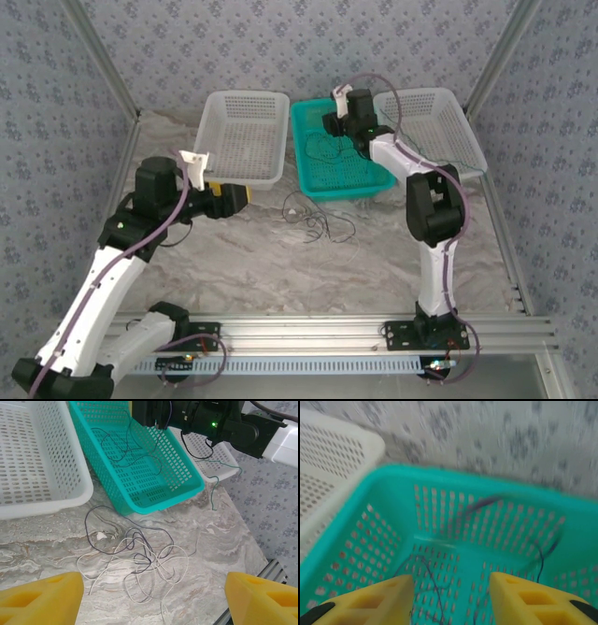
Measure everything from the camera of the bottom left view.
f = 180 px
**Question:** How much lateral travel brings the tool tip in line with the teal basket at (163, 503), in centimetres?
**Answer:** 2.0 cm to the right.

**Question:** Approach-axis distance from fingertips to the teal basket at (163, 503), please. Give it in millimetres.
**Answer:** Roughly 281 mm ahead of the tips.

